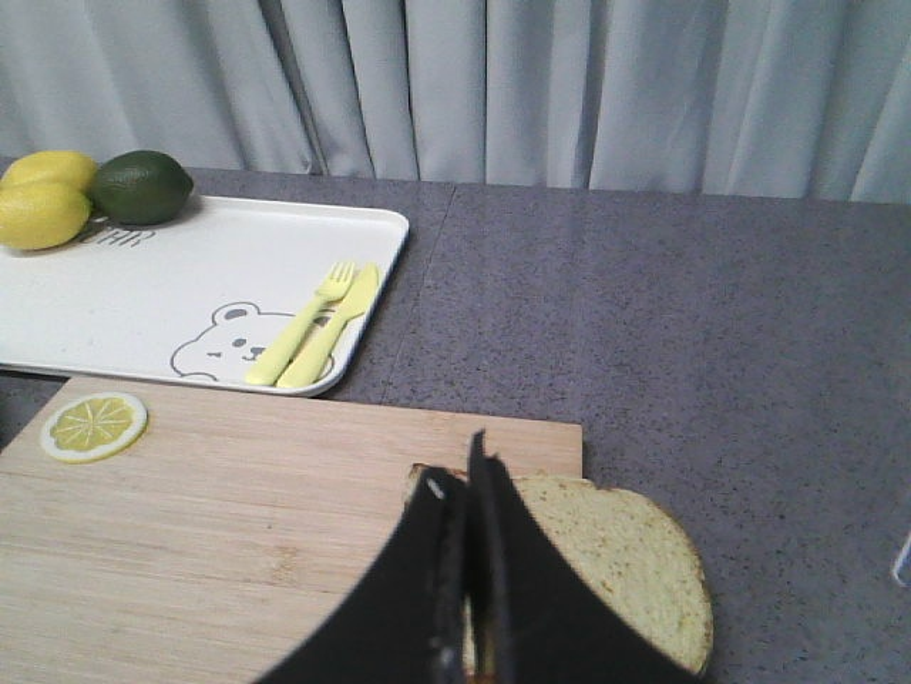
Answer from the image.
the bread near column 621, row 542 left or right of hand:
right
